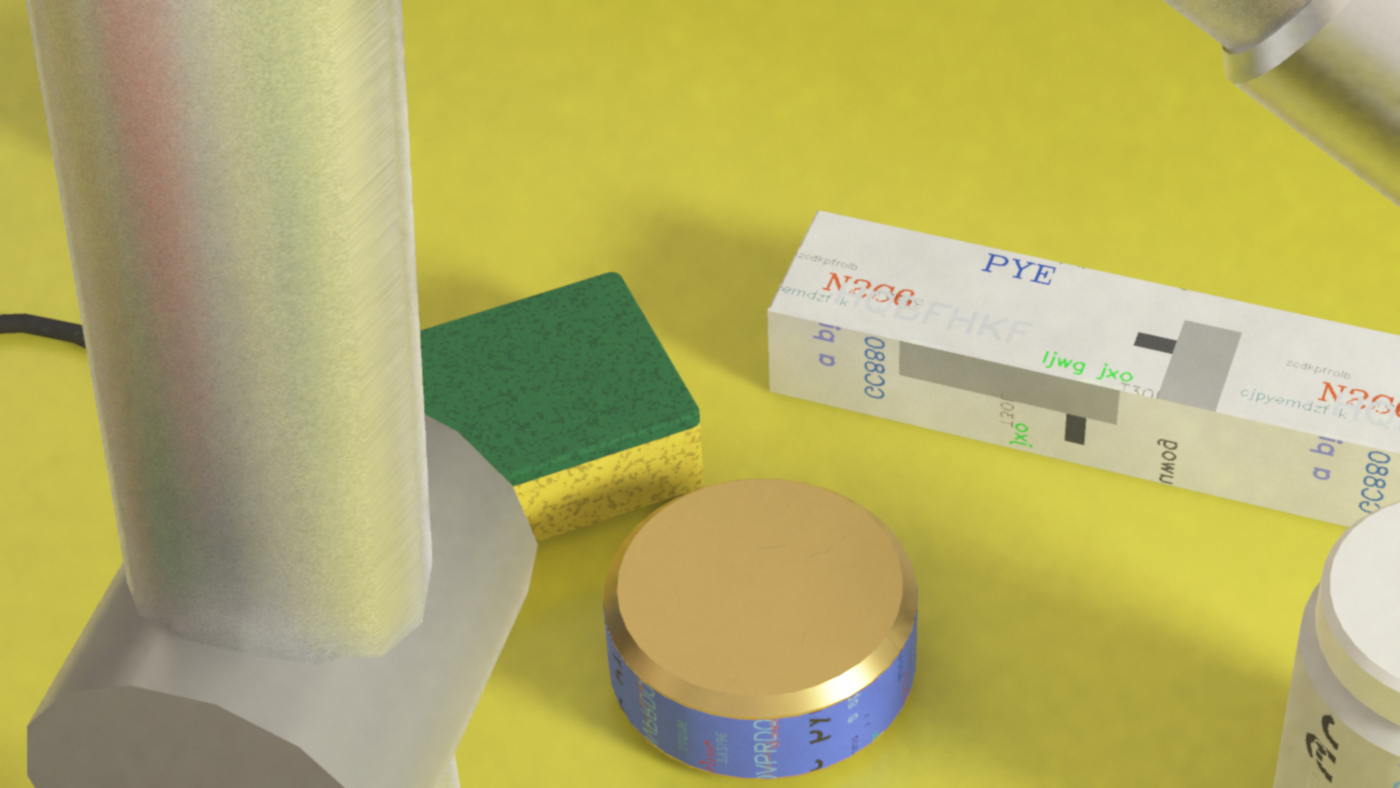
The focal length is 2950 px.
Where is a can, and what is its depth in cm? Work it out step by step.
Location: (761, 628)
Endpoints: (605, 629), (916, 629)
Apparent span = 916 - 605 = 311 px
Physical span ~ 8.3 cm
Depth = focal length * physical span / apparent span = 2950 * 8.3 / 311 = 78.7 cm
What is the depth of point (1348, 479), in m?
0.83
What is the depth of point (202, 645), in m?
0.57
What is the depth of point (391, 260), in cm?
52.0
